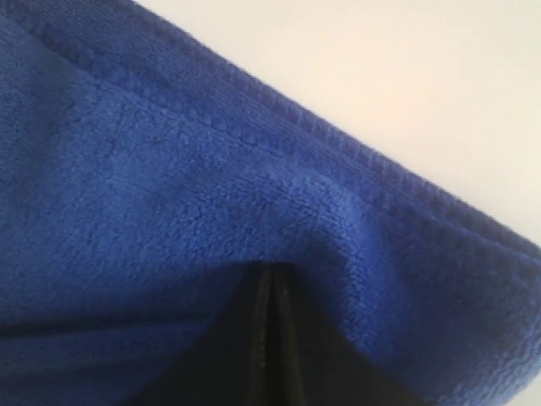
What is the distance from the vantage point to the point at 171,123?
0.395 feet

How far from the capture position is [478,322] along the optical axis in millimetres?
122

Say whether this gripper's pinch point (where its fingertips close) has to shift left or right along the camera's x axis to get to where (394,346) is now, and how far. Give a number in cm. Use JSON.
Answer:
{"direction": "right", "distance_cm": 3.7}

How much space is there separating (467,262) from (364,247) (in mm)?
30

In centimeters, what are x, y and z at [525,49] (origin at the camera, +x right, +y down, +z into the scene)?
(7.5, -4.0, 12.4)

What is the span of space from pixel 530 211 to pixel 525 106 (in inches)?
1.22

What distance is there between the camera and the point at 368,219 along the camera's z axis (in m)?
0.124

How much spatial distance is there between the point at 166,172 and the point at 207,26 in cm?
4.5

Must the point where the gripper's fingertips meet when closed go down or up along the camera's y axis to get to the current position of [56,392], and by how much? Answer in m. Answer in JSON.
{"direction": "down", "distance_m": 0.028}

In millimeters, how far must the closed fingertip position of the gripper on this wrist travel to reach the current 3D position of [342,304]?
21

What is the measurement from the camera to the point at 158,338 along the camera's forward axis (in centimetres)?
12.1

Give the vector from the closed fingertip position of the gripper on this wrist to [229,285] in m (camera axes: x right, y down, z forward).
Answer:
(-0.011, -0.003, 0.001)

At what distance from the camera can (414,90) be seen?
125mm

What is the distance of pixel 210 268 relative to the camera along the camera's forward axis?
0.398 feet

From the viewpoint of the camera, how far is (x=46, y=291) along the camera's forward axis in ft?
0.391

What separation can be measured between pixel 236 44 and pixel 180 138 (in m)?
0.033

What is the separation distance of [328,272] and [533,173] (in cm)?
6.8

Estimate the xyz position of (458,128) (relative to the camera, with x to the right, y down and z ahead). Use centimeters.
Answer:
(5.6, -1.7, 12.5)

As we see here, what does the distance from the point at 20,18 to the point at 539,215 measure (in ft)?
0.526

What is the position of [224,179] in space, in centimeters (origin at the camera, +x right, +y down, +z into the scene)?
(-1.3, -0.2, 12.0)

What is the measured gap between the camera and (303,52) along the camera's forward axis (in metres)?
0.124

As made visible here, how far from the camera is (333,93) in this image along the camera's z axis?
125mm
